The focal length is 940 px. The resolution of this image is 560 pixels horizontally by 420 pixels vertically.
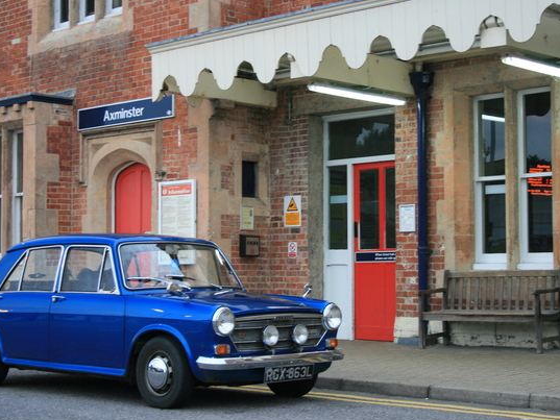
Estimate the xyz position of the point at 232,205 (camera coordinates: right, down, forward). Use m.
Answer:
(-0.74, -0.06, 14.35)

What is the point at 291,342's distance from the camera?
826 centimetres

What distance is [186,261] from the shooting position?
9079 millimetres

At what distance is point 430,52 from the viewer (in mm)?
12122

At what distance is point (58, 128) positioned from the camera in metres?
16.5

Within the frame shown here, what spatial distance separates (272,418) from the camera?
7582 millimetres

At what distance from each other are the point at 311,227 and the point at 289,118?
174cm

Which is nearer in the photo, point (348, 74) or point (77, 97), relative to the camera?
point (348, 74)

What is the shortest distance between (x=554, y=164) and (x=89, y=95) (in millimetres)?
8348

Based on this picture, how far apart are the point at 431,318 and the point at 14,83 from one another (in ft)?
32.6

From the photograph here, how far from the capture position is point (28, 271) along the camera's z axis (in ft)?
31.2

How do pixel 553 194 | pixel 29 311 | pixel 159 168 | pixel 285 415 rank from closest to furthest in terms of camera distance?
pixel 285 415
pixel 29 311
pixel 553 194
pixel 159 168

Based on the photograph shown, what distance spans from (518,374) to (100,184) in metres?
9.17

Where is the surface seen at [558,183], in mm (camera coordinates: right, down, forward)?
(3419, -320, 11568)

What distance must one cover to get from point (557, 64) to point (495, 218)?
7.96ft

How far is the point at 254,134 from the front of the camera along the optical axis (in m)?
14.7

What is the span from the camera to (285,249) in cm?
1459

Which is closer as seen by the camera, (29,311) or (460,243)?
(29,311)

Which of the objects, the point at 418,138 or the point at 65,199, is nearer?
the point at 418,138

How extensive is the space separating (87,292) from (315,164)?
6.30 m

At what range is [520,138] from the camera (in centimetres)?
1225

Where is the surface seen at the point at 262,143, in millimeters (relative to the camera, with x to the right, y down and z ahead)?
(-280, -1053, 14776)

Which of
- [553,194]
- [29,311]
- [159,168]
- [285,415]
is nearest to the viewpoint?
[285,415]
